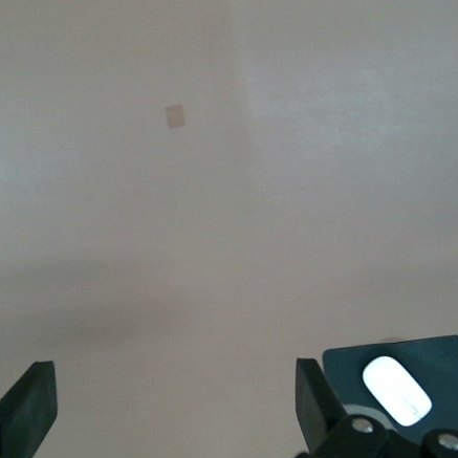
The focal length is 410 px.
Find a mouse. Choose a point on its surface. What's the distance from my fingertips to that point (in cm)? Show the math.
Where the fingertips would meet: at (177, 367), depth ~ 16.4 cm
Mouse: at (396, 391), depth ~ 56.9 cm
Ahead = object depth - fingertip depth = 56.9 - 16.4 = 40.5 cm
Right of the fingertips ~ 28.3 cm
Down from the fingertips ~ 18.8 cm
Total distance = sqrt(ahead**2 + right**2 + down**2) = sqrt(40.5**2 + 28.3**2 + 18.8**2) = 52.9 cm
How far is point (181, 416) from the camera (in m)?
0.599
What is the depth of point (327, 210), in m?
0.572
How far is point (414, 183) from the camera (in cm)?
56.8
